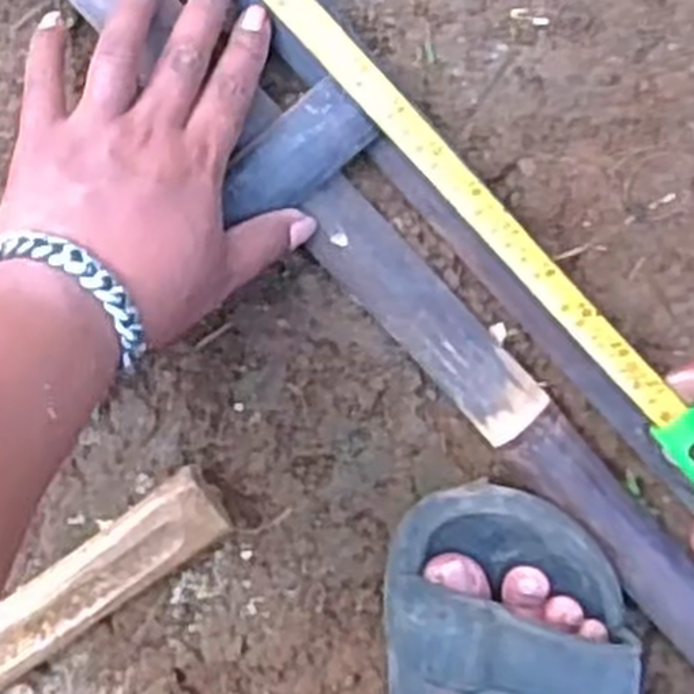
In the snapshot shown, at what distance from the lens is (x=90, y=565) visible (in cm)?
51.5

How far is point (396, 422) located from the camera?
53.3 cm

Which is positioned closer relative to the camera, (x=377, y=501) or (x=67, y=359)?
(x=67, y=359)

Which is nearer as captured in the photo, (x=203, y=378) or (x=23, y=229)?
(x=23, y=229)

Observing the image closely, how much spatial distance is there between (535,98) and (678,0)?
83 millimetres

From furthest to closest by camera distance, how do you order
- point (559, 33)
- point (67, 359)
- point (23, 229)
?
point (559, 33) → point (23, 229) → point (67, 359)

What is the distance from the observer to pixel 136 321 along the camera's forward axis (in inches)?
15.67

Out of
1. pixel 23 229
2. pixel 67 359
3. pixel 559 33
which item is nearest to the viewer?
pixel 67 359

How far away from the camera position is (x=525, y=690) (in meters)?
0.531

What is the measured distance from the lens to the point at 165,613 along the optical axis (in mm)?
546

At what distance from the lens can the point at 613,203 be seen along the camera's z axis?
1.730ft

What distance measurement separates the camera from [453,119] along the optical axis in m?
0.499

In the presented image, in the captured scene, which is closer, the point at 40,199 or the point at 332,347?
the point at 40,199

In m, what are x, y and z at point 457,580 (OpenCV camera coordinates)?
(0.052, 0.110, 0.534)

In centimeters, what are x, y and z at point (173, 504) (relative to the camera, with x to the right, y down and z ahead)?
(-8.4, 7.4, 51.2)

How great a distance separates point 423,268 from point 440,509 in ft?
0.376

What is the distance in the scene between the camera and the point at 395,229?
503mm

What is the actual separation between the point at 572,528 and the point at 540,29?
0.782 ft

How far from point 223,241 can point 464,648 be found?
22.4 cm

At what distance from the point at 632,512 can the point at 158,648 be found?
0.246 metres

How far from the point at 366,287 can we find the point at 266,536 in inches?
5.39

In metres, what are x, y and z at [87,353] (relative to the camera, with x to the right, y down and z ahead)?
(-0.093, 0.002, 0.374)

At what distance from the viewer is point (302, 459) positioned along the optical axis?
53.1cm
